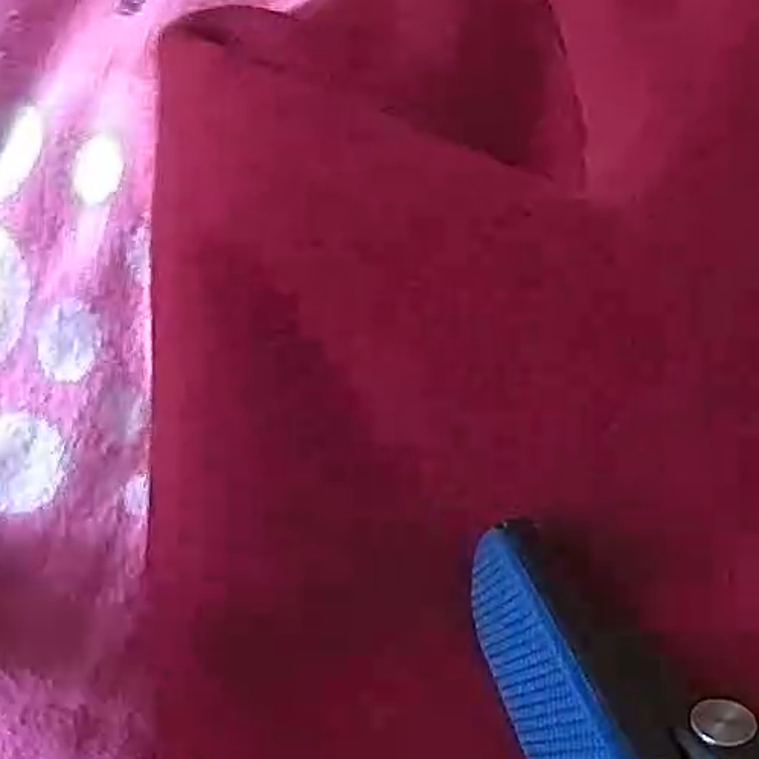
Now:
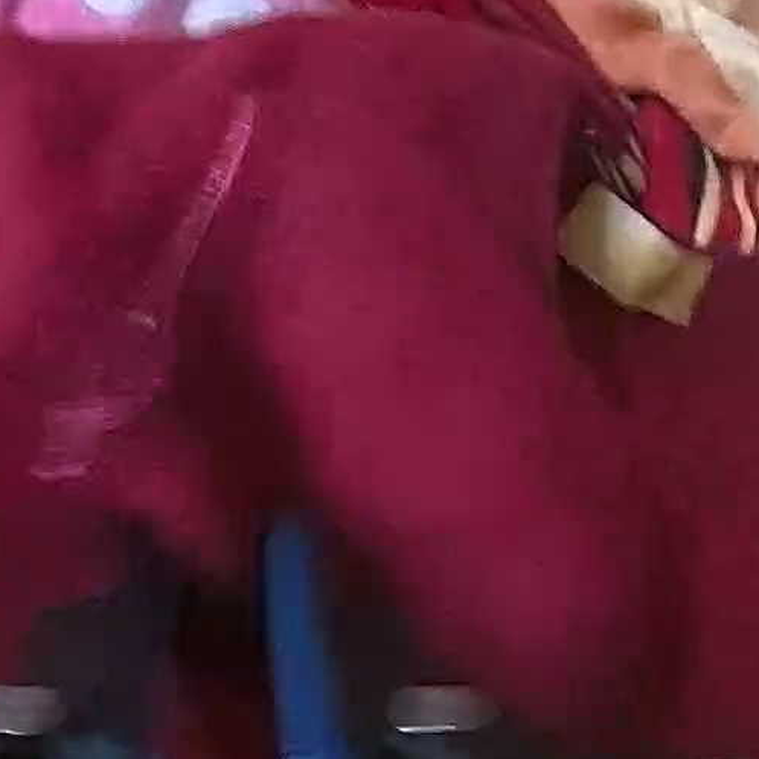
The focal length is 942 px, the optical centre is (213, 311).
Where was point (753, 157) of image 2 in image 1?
out of view
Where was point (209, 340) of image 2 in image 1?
out of view
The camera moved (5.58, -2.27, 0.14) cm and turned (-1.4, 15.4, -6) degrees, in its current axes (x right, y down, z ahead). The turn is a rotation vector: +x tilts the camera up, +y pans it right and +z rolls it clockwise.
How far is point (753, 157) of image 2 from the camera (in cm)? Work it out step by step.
In image 1: out of view, so can't triangulate
Estimated depth ≈ 23.0 cm
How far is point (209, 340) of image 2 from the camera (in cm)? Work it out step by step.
In image 1: out of view, so can't triangulate
Estimated depth ≈ 13.2 cm
